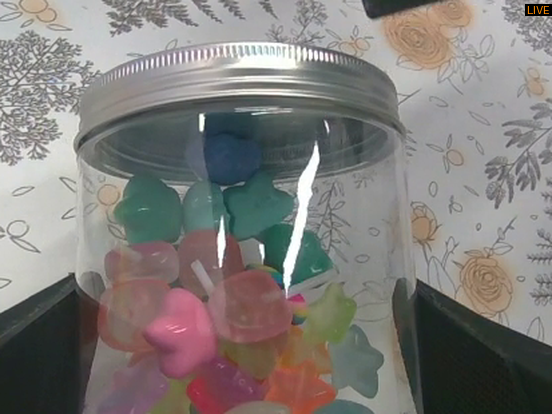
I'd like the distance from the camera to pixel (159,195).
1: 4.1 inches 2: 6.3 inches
1
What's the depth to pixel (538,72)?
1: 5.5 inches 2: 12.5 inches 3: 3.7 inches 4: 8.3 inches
2
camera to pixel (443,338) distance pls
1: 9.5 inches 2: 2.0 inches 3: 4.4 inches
3
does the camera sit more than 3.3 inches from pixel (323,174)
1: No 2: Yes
2
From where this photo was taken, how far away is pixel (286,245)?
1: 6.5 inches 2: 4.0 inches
2
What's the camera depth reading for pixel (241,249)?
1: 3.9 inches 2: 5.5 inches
1
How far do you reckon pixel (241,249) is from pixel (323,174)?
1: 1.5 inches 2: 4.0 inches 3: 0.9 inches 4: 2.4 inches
3
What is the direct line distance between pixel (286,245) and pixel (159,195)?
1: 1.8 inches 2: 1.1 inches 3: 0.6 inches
2
